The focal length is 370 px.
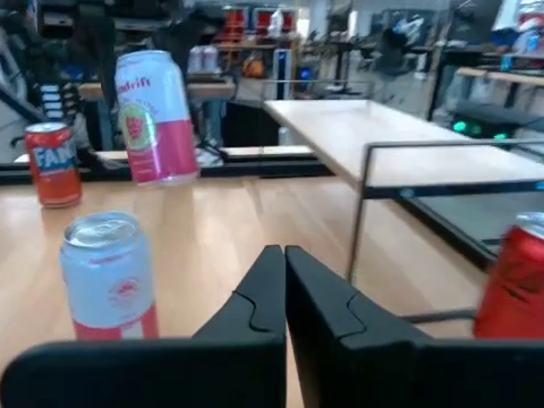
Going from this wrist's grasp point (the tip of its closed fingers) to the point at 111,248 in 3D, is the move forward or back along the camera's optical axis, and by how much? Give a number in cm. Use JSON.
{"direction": "forward", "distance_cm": 13.1}

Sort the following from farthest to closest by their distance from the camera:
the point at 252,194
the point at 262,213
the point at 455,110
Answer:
the point at 455,110 > the point at 252,194 > the point at 262,213

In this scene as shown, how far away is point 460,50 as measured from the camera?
129.94 inches

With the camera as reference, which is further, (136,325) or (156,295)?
(156,295)

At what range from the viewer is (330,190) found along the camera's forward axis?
2.168 ft

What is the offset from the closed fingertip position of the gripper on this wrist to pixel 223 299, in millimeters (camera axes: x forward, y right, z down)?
(270, -53, 81)

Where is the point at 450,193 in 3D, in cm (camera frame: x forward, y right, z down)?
(30.3, 14.1, -0.9)

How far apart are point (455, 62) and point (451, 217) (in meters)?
3.360

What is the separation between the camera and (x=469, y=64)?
331.3cm

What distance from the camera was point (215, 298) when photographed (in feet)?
1.249

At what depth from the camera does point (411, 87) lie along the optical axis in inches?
172.37

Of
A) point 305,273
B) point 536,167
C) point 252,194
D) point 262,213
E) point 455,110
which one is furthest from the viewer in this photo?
point 455,110

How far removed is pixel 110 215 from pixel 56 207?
0.340 meters

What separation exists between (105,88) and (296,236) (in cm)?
29.8

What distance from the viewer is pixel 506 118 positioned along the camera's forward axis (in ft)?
9.959

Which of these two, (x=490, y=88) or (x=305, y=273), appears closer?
(x=305, y=273)

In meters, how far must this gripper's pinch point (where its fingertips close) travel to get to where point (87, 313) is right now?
0.199

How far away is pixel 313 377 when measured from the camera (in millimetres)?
76

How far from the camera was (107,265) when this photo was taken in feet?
0.785

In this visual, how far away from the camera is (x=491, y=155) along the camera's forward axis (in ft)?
1.199

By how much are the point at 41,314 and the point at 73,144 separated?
287mm

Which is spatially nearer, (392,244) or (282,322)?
(282,322)

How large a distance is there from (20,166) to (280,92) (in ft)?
11.980

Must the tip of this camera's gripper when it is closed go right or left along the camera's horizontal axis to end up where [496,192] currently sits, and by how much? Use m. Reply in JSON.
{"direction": "right", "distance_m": 0.179}

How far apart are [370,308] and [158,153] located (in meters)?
0.292

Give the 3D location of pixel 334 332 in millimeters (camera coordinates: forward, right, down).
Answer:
(62, 10, 21)

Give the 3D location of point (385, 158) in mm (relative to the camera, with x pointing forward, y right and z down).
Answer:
(342, 102, -41)
